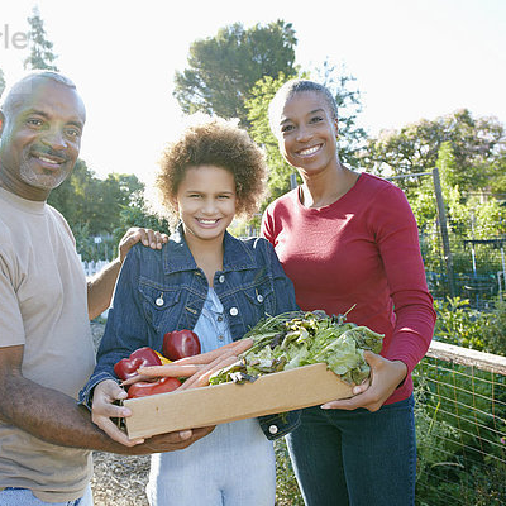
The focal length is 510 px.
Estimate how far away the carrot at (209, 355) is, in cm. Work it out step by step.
Edges: (175, 363), (251, 339)
Physical size ≈ 26.6 cm
Apparent size = √((251 - 175)² + (363 - 339)²) = 80 px
Depth = focal length · physical size / apparent size = 510 · 26.6 / 80 = 169.6 cm
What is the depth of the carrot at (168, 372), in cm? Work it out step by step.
Edges: (137, 371), (198, 370)
Physical size ≈ 19.2 cm
Apparent size = √((198 - 137)² + (371 - 370)²) = 61 px
Depth = focal length · physical size / apparent size = 510 · 19.2 / 61 = 160.5 cm
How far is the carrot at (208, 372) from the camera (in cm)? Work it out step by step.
Edges: (179, 390), (237, 356)
Physical size ≈ 21.0 cm
Apparent size = √((237 - 179)² + (390 - 356)²) = 67 px
Depth = focal length · physical size / apparent size = 510 · 21.0 / 67 = 159.9 cm
